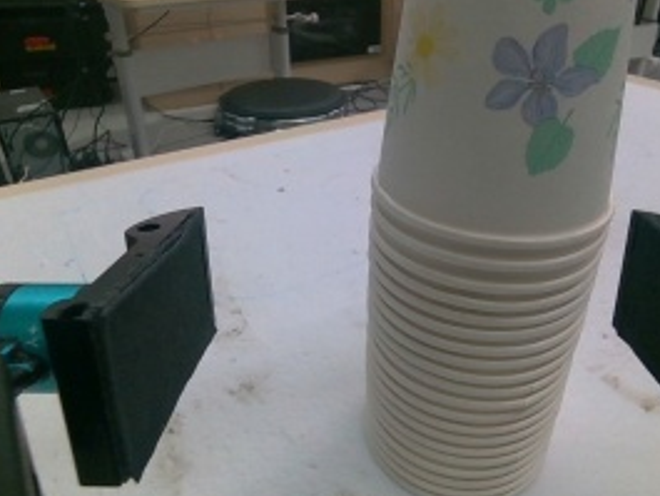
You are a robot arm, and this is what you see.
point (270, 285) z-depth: 30 cm.
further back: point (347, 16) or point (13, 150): Point (347, 16).
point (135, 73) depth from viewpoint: 175 cm.
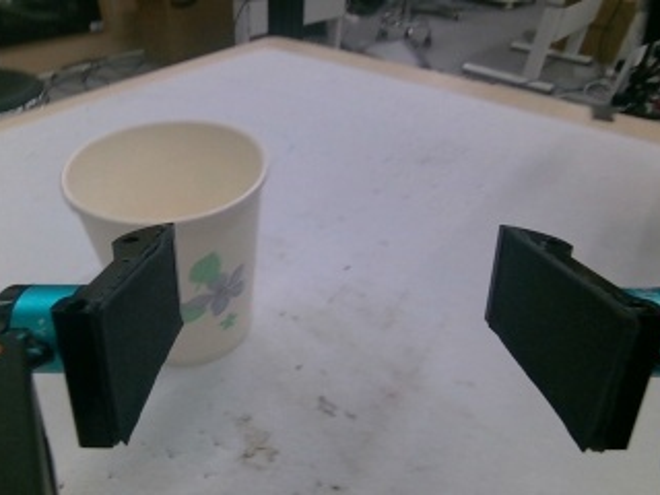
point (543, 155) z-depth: 37 cm.
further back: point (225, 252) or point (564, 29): Point (564, 29).
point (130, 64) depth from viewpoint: 226 cm.
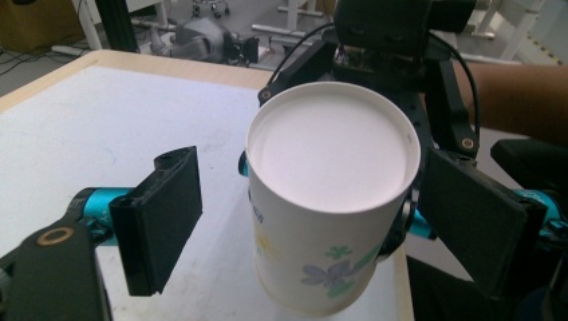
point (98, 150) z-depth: 34 cm.
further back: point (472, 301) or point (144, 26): Point (144, 26).
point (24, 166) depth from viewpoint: 31 cm.
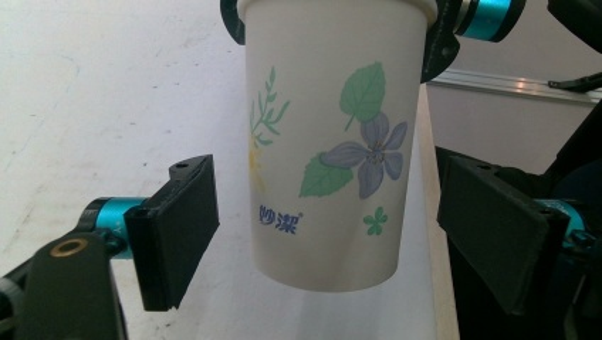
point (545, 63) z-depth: 109 cm.
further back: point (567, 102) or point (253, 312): Point (567, 102).
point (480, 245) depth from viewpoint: 8 cm.
